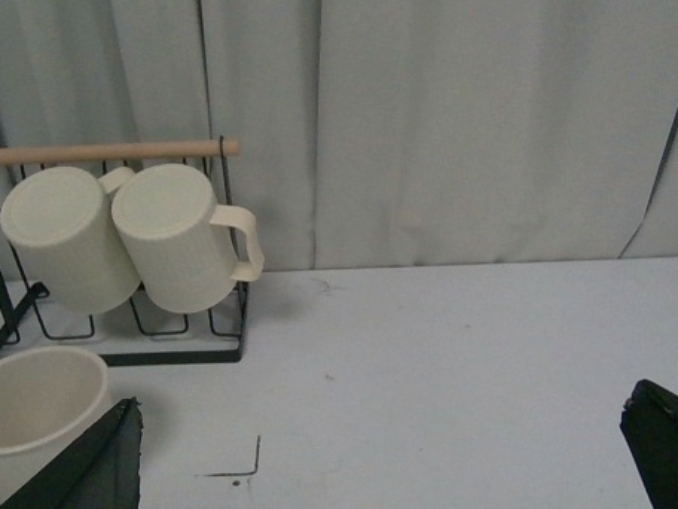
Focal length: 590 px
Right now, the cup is 37.5cm from the gripper tips.
